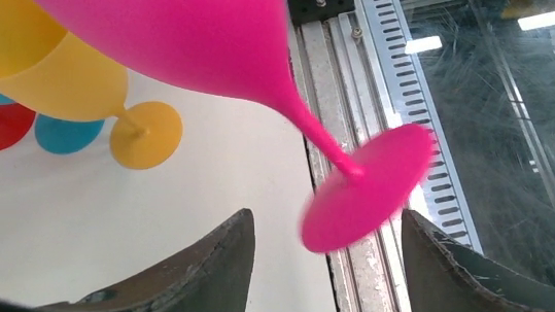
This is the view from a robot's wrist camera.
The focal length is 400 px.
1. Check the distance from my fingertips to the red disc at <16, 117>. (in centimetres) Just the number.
43.2
